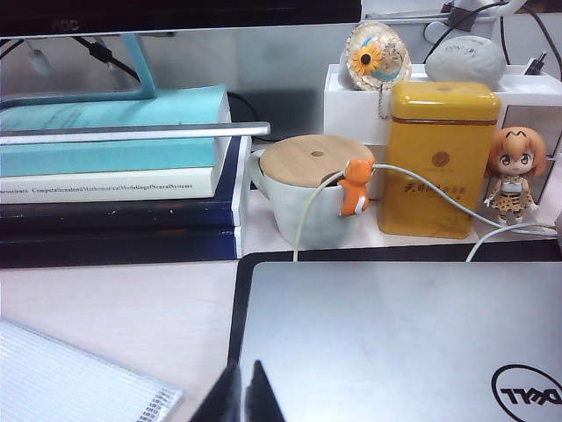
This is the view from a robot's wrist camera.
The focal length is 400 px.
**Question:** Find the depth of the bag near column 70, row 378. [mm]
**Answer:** 261 mm

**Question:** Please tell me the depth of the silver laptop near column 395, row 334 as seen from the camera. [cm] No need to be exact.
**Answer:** 25 cm

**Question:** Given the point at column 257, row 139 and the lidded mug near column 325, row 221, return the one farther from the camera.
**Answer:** the point at column 257, row 139

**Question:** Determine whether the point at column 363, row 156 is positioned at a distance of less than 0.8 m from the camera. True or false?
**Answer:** true

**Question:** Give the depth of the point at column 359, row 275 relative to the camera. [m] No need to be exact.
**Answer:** 0.30 m

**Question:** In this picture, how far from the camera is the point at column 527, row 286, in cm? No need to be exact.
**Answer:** 29 cm

